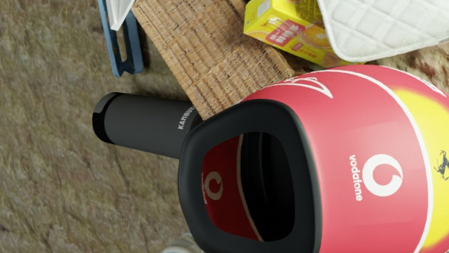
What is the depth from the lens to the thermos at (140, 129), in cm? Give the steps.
Edge pixels: (97, 103), (196, 125)
Real span across the view ≈ 14.9 cm
Span in the image = √((196 − 97)² + (125 − 103)²) = 101 px
Focal length ≈ 700 px
Distance from the camera = focal length × real span / span in the image = 700 × 14.9 / 101 = 103.3 cm
